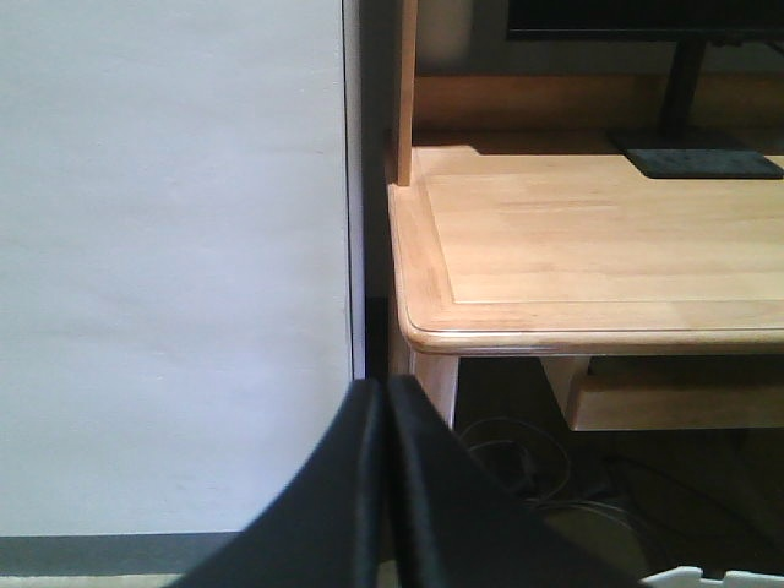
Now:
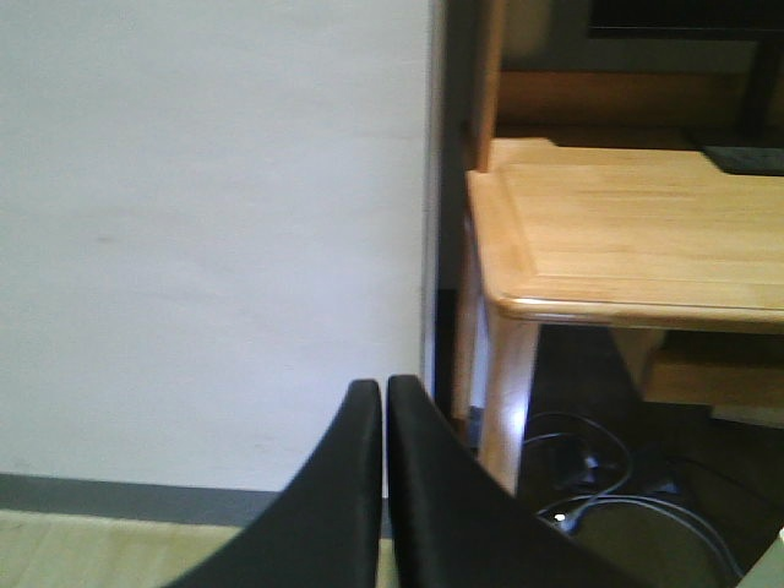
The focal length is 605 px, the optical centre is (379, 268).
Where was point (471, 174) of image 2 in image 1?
[391, 188]
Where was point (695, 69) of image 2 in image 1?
[615, 70]
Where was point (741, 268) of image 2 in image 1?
[665, 285]
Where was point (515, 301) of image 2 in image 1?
[430, 335]
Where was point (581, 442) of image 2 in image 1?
[520, 448]
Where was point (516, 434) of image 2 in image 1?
hidden
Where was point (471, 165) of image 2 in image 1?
[392, 178]
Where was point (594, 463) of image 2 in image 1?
[534, 469]
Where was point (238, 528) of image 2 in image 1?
[166, 569]
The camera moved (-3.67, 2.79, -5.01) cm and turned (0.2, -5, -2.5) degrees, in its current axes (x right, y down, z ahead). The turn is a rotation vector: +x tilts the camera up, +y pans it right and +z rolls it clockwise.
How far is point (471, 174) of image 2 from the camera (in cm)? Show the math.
Same point in image 1: (391, 188)
Lens distortion: small
Corrected for the turn = (391, 188) rotated by (-0.2, 5, 2.5) degrees = (447, 191)
Shift in x = 447 - 471 = -24 px
Pixels from centre = 447 - 379 = 68 px
Depth = (focal length × move right - pixels from centre × move ahead) / shift = (605 × (-3.67) - 68 × (-5.01)) / (-24) = (-2220.35 - (-340.68)) / (-24) = -1879.67 / (-24) = 78.3 cm
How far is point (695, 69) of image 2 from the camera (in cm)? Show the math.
Same point in image 1: (615, 70)
Lens distortion: small
Corrected for the turn = (615, 70) rotated by (-0.2, 5, 2.5) degrees = (687, 77)
Shift in x = 687 - 695 = -8 px, too small to triangulate
Estimated depth ≈ 91.9 cm
